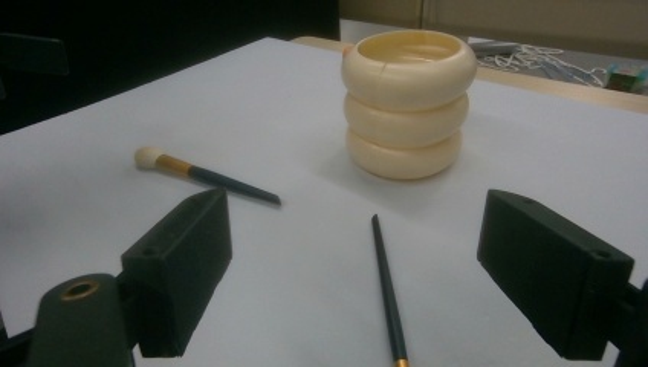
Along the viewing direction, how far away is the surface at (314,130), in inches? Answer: Roughly 14.3 inches.
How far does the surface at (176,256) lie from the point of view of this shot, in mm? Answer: Roughly 71 millimetres.
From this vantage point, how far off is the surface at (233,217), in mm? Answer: Roughly 269 millimetres.
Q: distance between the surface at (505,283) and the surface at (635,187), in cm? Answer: Roughly 25.4 centimetres.
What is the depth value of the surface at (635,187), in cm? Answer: Roughly 25.5 centimetres.
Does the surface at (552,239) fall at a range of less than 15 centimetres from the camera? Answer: Yes.
